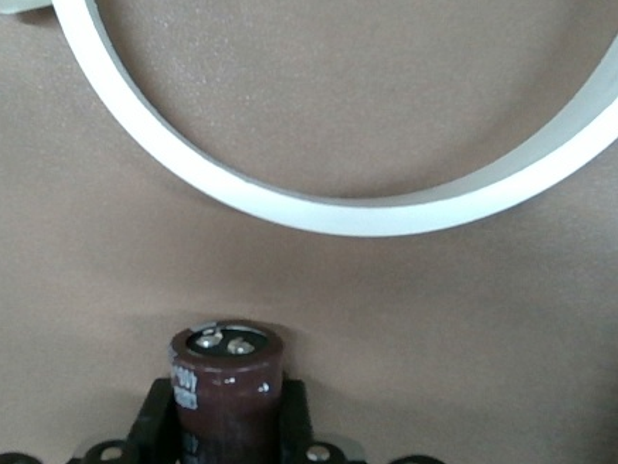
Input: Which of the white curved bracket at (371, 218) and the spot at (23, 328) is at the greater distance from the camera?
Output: the spot at (23, 328)
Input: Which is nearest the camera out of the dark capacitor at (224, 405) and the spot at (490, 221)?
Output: the dark capacitor at (224, 405)
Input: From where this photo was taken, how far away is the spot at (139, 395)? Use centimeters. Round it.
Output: approx. 16 centimeters
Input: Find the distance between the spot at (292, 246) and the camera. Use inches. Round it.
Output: approx. 6 inches
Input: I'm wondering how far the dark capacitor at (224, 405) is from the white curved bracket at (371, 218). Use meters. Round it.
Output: approx. 0.06 meters
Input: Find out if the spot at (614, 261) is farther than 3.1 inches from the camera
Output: yep
